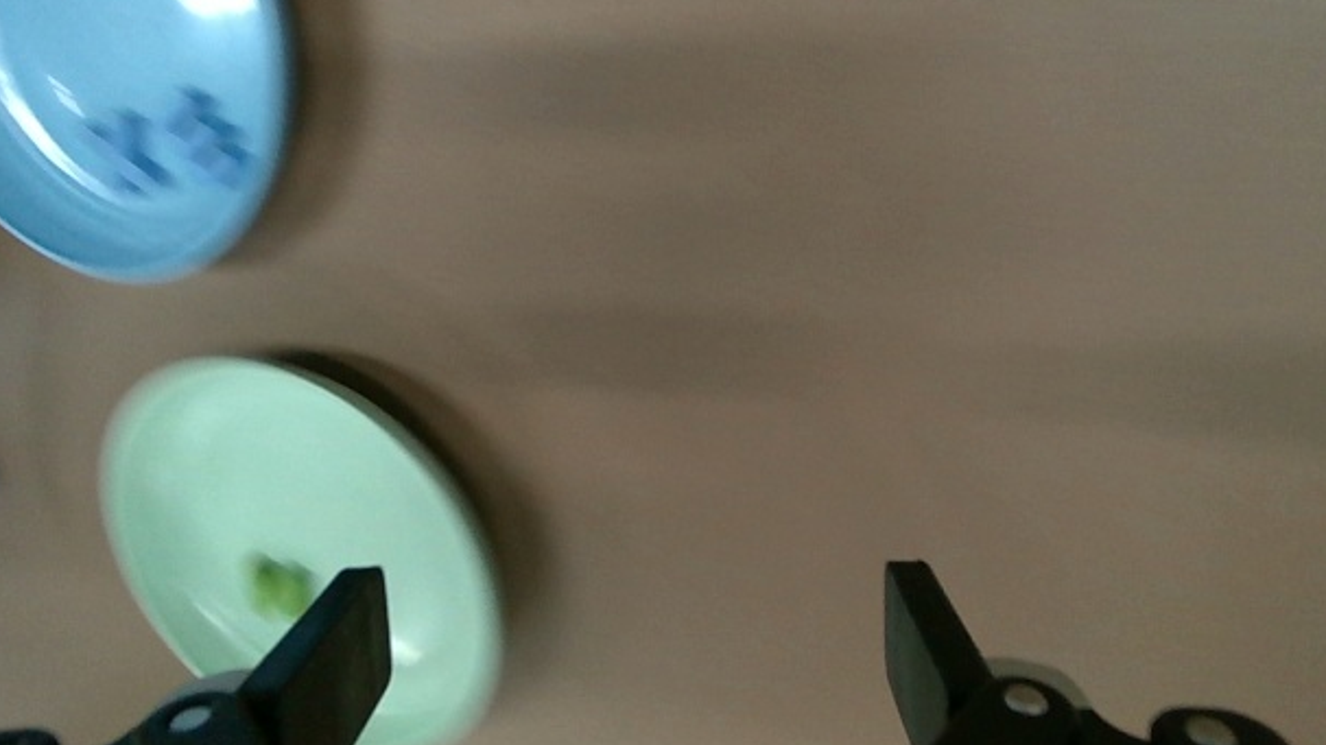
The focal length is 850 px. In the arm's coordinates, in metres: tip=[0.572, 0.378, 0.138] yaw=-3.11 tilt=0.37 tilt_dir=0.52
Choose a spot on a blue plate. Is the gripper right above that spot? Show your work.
Blue plate: at (138, 36)
Where the gripper would land: (787, 336)
Offset right in the image ≈ -0.262 m
Offset up in the image ≈ 0.101 m
Image right, in the arm's axes = (cos(yaw), sin(yaw)) = (cos(-3.11), sin(-3.11)) = (-1.000, -0.032)
Image up, in the arm's axes = (-sin(yaw), cos(yaw)) = (0.032, -1.000)
Move = offset right · image right + offset up · image up = -0.262 · (-1.000, -0.032) + 0.101 · (0.032, -1.000) = (0.265, -0.093) m
Target = tip + move = (0.572, 0.378) + (0.265, -0.093) = (0.837, 0.285) m
Distance to move = √(0.265² + (-0.093)²) = 0.281 m
Lined up (within 0.02 m)? 0.281 ≥ 0.02, so no
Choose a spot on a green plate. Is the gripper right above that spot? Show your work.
Green plate: at (256, 481)
Where the gripper would land: (787, 336)
Offset right in the image ≈ -0.242 m
Offset up in the image ≈ -0.094 m
Image right, in the arm's axes = (cos(yaw), sin(yaw)) = (cos(-3.11), sin(-3.11)) = (-1.000, -0.032)
Image up, in the arm's axes = (-sin(yaw), cos(yaw)) = (0.032, -1.000)
Move = offset right · image right + offset up · image up = -0.242 · (-1.000, -0.032) + (-0.094) · (0.032, -1.000) = (0.239, 0.102) m
Target = tip + move = (0.572, 0.378) + (0.239, 0.102) = (0.811, 0.480) m
Distance to move = √(0.239² + 0.102²) = 0.260 m
Lined up (within 0.02 m)? 0.260 ≥ 0.02, so no
